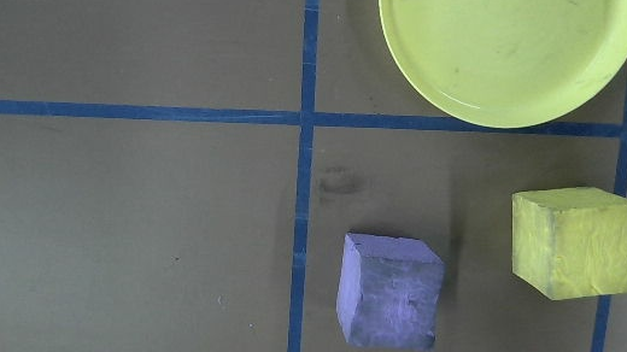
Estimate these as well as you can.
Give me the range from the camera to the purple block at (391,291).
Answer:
Estimated at 0.370 meters.
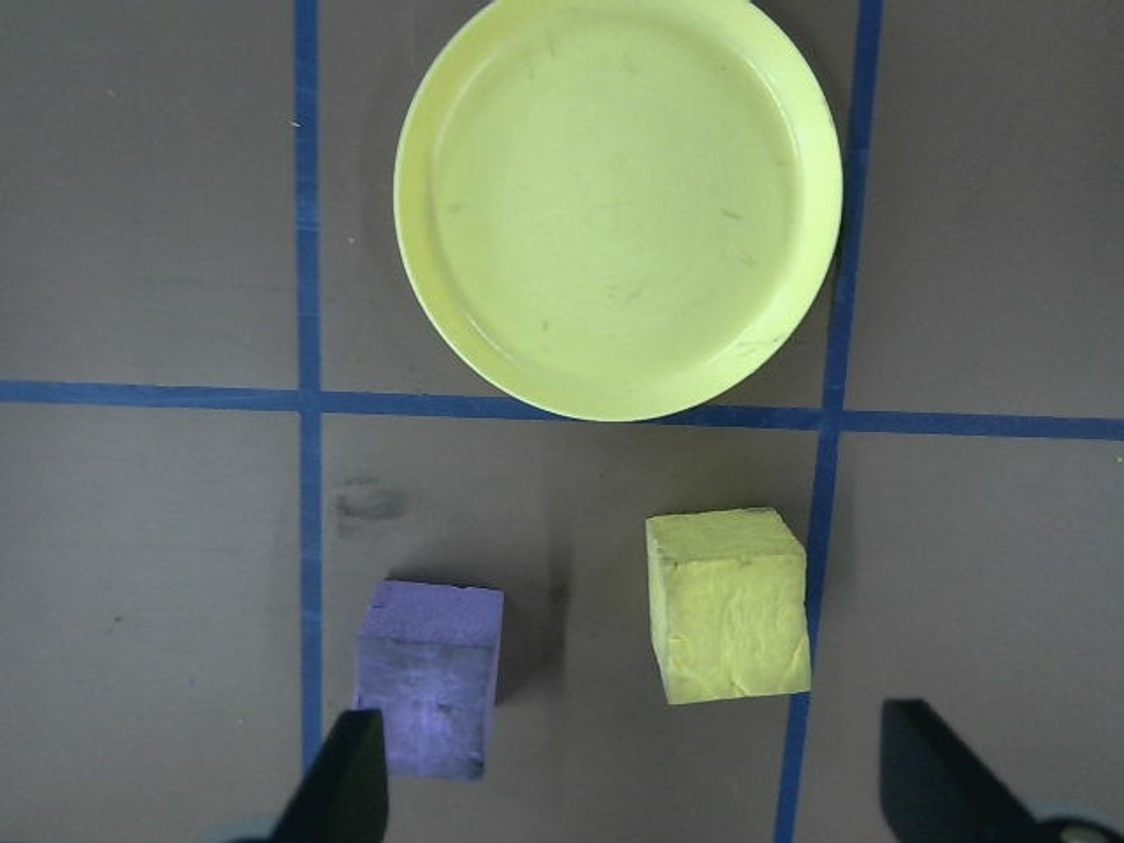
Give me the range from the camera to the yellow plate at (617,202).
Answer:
Estimated at 0.355 meters.
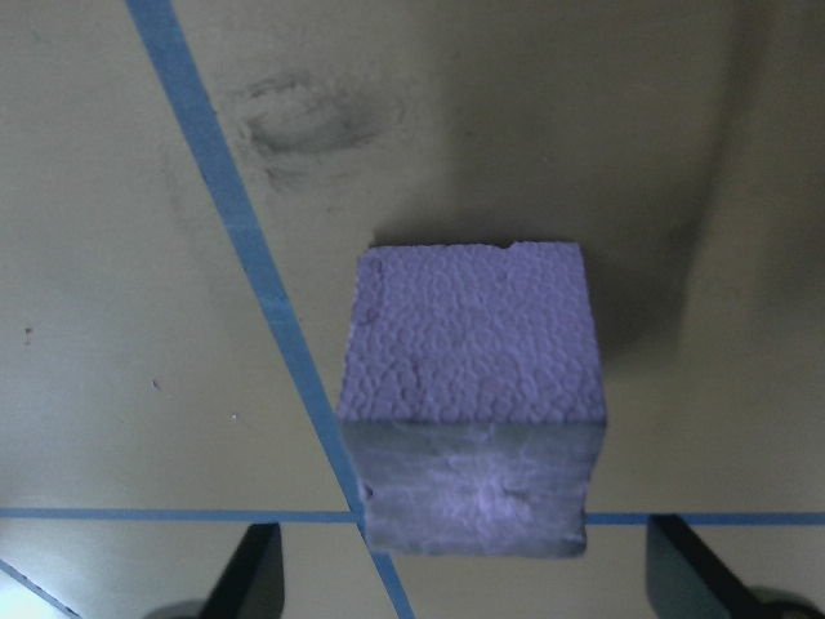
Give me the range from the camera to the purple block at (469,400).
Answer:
Estimated at 0.126 meters.
